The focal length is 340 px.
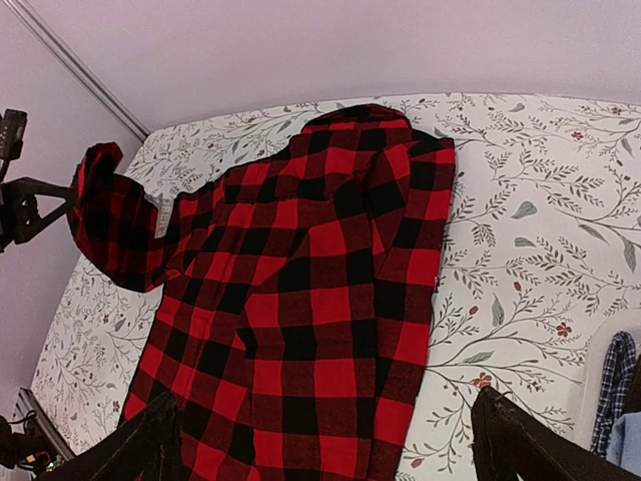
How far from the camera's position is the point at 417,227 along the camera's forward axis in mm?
352

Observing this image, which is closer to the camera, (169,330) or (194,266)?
(169,330)

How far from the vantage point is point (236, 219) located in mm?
470

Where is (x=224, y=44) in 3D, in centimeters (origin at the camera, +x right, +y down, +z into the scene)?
(-16.6, -33.1, 50.3)

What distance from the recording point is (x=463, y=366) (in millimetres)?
278

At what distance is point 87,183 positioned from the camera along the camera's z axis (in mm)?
318

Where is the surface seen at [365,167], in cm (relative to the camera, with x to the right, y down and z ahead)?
(4.8, -7.9, 37.6)

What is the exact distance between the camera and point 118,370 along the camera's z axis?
17.15 inches

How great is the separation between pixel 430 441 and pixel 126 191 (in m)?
0.455

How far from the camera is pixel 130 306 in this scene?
49.1 centimetres

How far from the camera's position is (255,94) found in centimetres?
59.8

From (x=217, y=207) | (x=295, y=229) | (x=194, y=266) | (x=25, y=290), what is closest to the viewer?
(x=295, y=229)

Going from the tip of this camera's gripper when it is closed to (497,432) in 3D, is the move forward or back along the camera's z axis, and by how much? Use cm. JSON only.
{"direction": "back", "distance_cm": 1.8}

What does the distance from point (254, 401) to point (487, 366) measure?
234mm

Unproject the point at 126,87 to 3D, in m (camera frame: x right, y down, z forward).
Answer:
(-0.461, -0.356, 0.661)

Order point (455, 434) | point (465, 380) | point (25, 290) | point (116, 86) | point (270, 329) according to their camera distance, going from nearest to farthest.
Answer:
point (455, 434) → point (465, 380) → point (270, 329) → point (25, 290) → point (116, 86)

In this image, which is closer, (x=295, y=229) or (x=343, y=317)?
(x=343, y=317)

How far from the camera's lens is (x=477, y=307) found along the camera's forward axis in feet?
0.979

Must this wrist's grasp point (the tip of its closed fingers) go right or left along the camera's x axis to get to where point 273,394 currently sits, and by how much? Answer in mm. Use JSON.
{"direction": "left", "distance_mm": 50}

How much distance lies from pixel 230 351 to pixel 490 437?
1.131 ft

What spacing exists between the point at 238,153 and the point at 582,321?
0.545 meters

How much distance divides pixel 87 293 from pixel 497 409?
712mm

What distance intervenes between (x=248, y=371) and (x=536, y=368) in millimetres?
292

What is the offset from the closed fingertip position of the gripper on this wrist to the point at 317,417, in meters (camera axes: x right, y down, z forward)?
(-0.005, 0.115, 0.198)

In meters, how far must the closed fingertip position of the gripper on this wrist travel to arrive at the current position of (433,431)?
0.226

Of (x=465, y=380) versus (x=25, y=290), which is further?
(x=25, y=290)

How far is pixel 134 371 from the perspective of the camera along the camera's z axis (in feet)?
1.387
